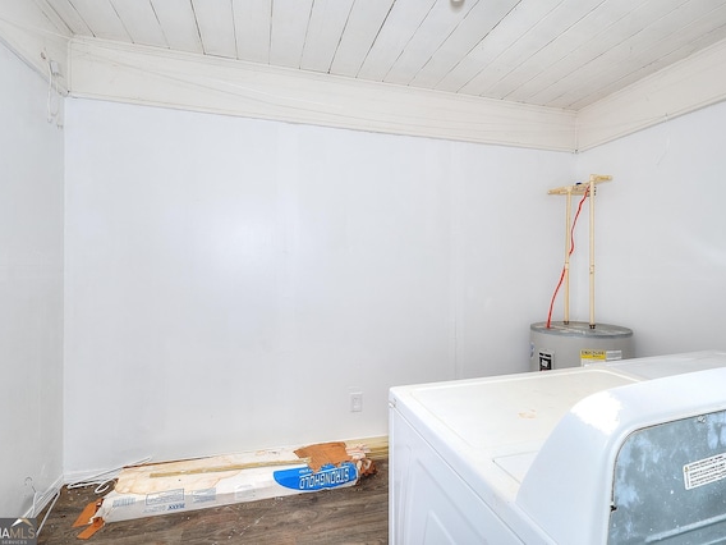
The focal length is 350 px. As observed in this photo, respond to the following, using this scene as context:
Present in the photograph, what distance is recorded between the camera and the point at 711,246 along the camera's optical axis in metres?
1.77

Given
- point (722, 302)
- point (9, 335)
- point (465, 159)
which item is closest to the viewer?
point (9, 335)

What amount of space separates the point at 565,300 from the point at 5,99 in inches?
124

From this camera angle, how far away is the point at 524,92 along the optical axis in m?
2.28

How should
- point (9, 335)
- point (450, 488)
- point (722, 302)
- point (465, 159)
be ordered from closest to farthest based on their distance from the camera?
point (450, 488) → point (9, 335) → point (722, 302) → point (465, 159)

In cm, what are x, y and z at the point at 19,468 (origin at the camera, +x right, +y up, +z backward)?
(-141, -80, -145)

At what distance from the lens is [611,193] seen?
2.30 m

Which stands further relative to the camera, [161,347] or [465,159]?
[465,159]

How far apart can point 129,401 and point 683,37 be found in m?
3.32

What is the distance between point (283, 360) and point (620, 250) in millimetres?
2217

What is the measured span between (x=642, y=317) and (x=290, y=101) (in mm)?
2447

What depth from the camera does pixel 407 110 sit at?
7.31ft

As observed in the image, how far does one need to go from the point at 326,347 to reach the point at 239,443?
2.35 ft

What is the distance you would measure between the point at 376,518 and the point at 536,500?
1.36m

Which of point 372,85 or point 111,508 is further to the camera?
point 372,85

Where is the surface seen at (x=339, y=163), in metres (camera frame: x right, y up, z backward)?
(-0.14, 0.66, -2.13)

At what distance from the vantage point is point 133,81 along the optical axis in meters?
1.83

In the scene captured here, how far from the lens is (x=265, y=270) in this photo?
6.65 ft

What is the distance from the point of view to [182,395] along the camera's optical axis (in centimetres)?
192

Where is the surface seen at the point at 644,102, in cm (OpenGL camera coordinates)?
(168, 101, -209)

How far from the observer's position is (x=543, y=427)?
803 mm

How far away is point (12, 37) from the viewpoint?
1.36 m

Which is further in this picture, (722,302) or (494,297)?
(494,297)
